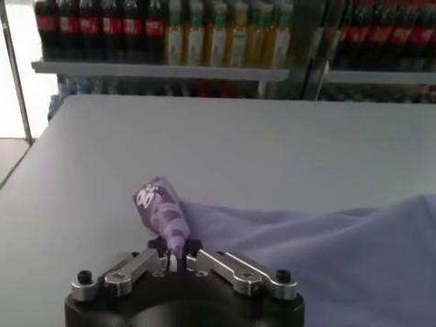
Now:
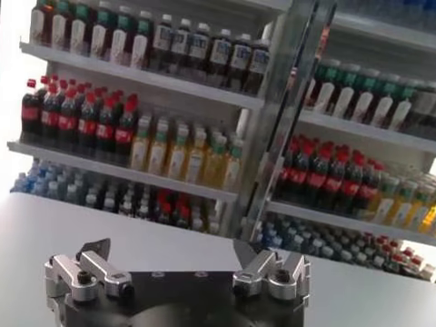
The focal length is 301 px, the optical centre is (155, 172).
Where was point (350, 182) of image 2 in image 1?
[422, 28]
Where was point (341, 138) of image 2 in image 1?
out of view
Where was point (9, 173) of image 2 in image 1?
[35, 106]
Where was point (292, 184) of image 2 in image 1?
[352, 46]
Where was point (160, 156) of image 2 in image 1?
[199, 43]
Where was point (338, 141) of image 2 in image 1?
out of view
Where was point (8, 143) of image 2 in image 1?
[33, 64]
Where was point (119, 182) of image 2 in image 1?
[155, 84]
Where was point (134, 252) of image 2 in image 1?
[230, 126]
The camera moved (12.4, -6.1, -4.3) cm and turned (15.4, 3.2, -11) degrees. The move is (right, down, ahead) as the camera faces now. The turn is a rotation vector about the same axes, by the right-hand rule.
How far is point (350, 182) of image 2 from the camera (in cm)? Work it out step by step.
In image 1: (422, 28)
Lens distortion: small
Corrected for the turn = (422, 28) rotated by (-15.4, -3.2, 11) degrees = (391, 167)
Shift in x = 391 − 350 = 41 px
Pixels from centre = 391 − 155 = 236 px
Depth = (focal length × move right − pixels from centre × move ahead) ÷ shift = (301 × 12.4 − 236 × (-4.3)) ÷ 41 = (3732.4 − (-1014.8)) ÷ 41 = 4747.2 ÷ 41 = 115.8 cm
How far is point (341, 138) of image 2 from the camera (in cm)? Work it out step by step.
In image 1: out of view, so can't triangulate
Estimated depth ≈ 143.2 cm
